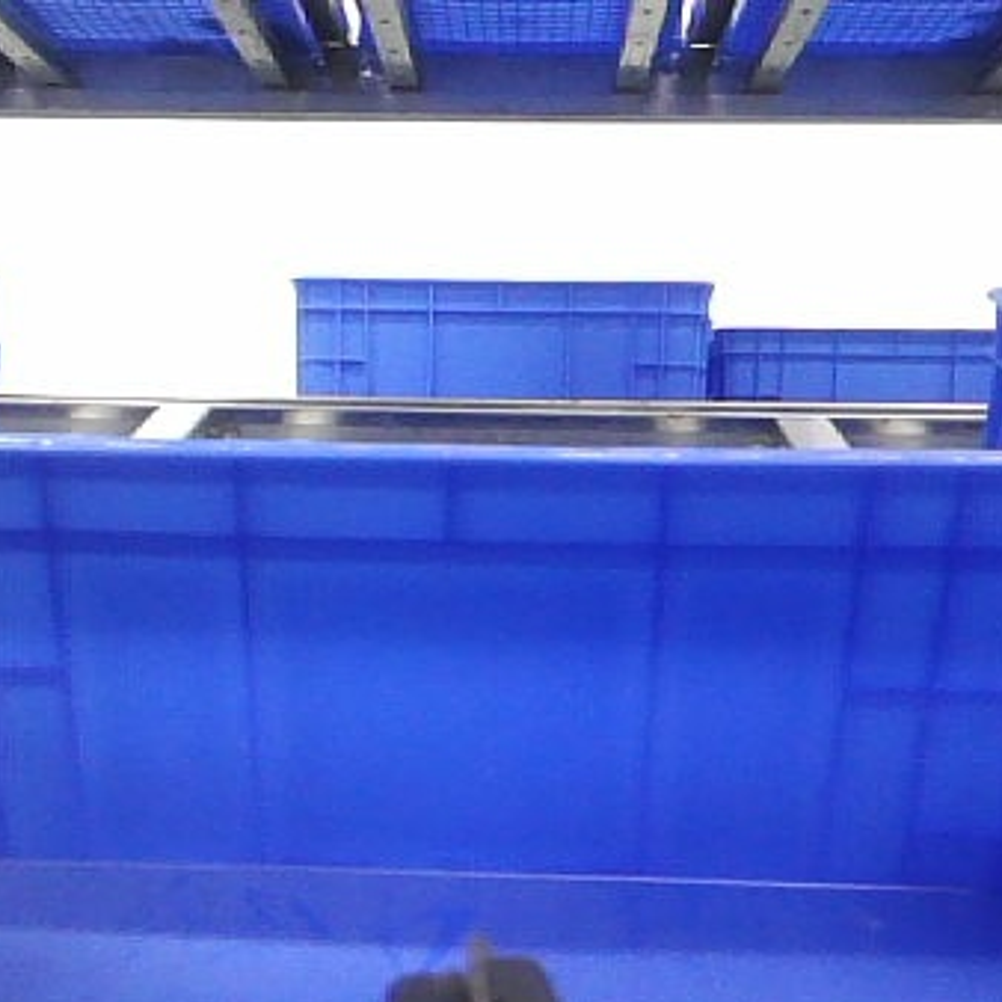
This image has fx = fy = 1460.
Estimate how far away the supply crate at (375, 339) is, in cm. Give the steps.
Real span ≈ 41.7 cm
Opposite edges: (300, 338), (706, 341)
Span in pixels = √((706 - 300)² + (341 - 338)²) = 406 px
Distance = focal length · real span / span in pixels = 1460 · 41.7 / 406 = 150.0 cm
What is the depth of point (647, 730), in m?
0.503
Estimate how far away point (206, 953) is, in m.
0.489
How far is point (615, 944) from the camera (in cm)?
49.4
